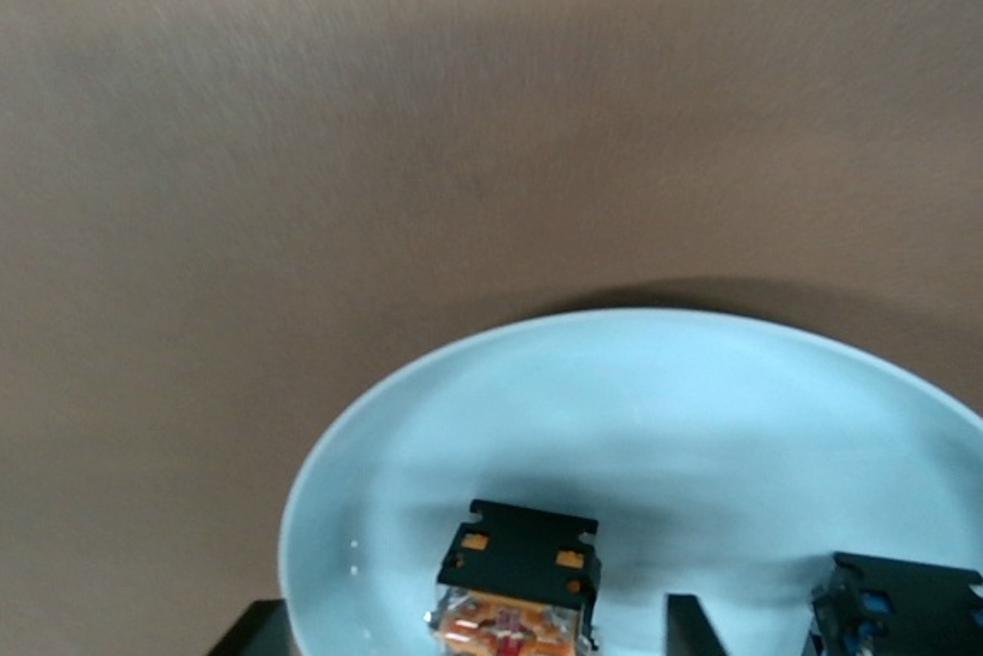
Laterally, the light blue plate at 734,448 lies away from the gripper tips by 0.056 m to the right.
